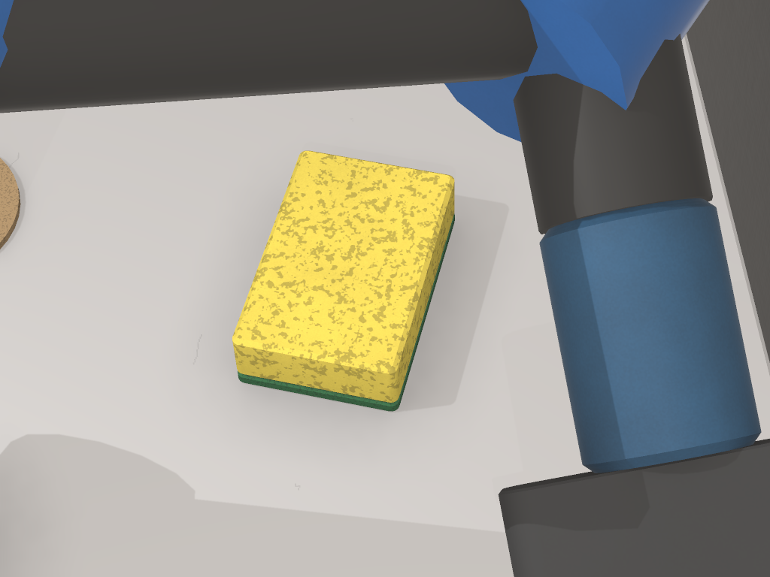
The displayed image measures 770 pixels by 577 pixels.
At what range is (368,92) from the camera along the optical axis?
98.5 cm

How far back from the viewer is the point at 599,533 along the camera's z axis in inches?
22.22

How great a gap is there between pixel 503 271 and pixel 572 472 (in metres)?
0.111

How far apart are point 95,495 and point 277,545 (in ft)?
0.270

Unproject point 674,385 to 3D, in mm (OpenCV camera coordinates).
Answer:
(81, 27, 558)

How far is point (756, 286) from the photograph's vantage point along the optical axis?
168.6cm

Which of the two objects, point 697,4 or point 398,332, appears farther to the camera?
point 398,332

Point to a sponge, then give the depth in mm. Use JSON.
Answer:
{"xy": [346, 280], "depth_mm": 875}

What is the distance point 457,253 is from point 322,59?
0.395 metres

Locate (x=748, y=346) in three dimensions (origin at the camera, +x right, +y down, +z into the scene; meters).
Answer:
(0.161, 0.026, 0.886)

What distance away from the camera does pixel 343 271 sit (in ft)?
2.881

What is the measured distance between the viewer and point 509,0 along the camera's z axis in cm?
55.3

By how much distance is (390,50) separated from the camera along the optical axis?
542 millimetres

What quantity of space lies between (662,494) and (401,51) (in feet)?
0.474

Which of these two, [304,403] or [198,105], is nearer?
[304,403]

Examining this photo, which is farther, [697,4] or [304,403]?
[304,403]

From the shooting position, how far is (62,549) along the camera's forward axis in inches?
32.90

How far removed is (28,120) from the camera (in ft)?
3.218
